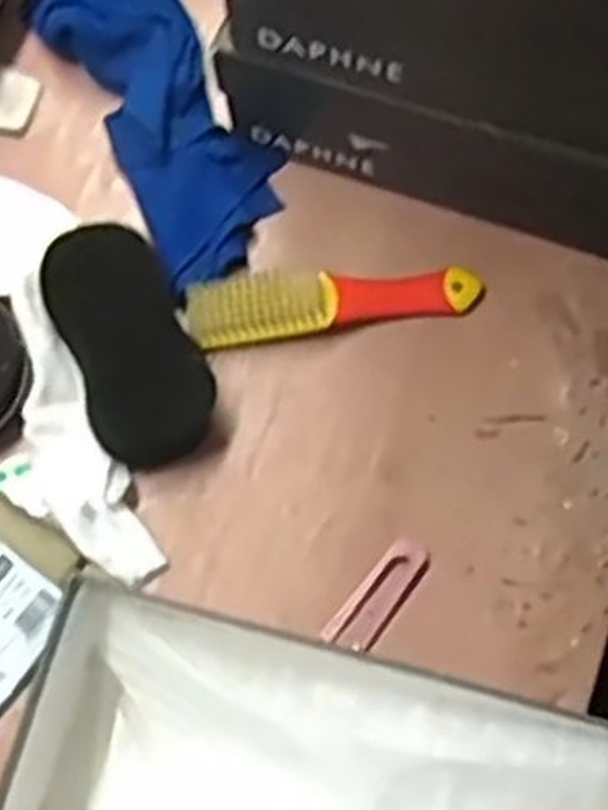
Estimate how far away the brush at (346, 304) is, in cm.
64.4
